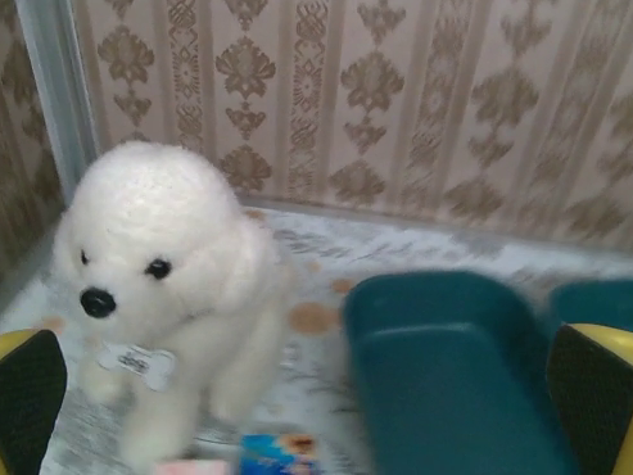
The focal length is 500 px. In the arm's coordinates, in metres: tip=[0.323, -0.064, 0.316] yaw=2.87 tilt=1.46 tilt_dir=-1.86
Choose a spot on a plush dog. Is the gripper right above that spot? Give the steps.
Plush dog: at (167, 270)
Where the gripper would land: below the image
Gap right in the image ≈ -0.063 m
Gap up in the image ≈ 0.153 m
Image right, in the arm's axes = (cos(yaw), sin(yaw)) = (cos(2.87), sin(2.87)) = (-0.963, 0.268)
Image up, in the arm's axes = (-sin(yaw), cos(yaw)) = (-0.268, -0.963)
Move = gap right × image right + gap up × image up = -0.063 × (-0.963, 0.268) + 0.153 × (-0.268, -0.963) = (0.020, -0.164) m
Target = tip + move = (0.323, -0.064) + (0.020, -0.164) = (0.343, -0.228) m
Distance to move = √(0.020² + (-0.164)²) = 0.165 m
Lined up (within 0.02 m)? 0.165 ≥ 0.02, so no
